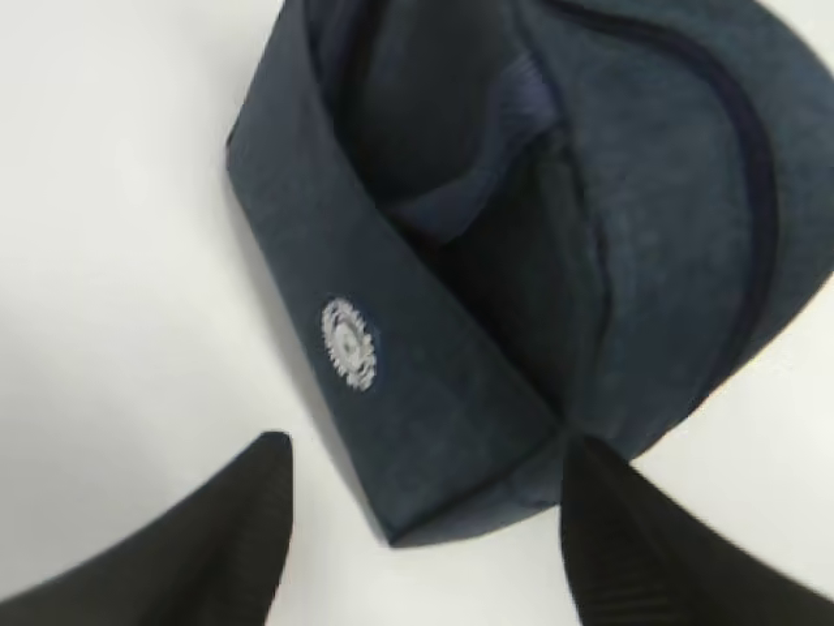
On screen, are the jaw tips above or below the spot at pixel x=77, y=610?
above
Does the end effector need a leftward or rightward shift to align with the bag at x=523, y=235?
right
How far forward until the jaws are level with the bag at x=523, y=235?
approximately 5 centimetres
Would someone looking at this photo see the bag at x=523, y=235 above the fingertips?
yes
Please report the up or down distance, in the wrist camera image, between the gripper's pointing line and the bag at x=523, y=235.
3 centimetres up
